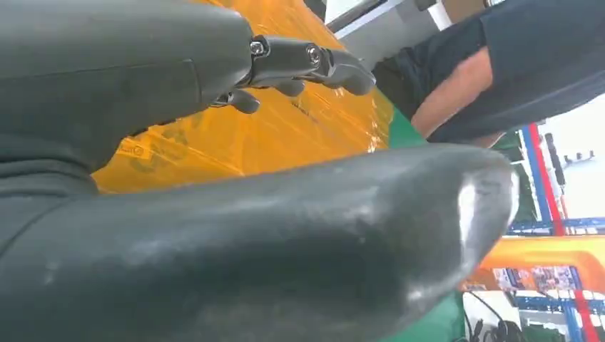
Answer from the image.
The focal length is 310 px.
Check whether the spot at [185, 178] lies at a greater depth than the spot at [318, 90]. Answer yes or no.

no

distance from the spot at [319, 154] to the spot at [297, 28] (cm)? Just the number.

13.6

Which one is more in the foreground, the spot at [134, 154] or the spot at [297, 28]?

spot at [134, 154]

For this image, determine the depth of the spot at [285, 159]. Measure in cm. Just the number.

25.8

For this photo, is the spot at [461, 315] or the spot at [319, 154] closer to the camera?

spot at [319, 154]

Estimate the distance that separates the spot at [134, 154] and the spot at [461, 315]. Measure in cm. Just the number.

59.9

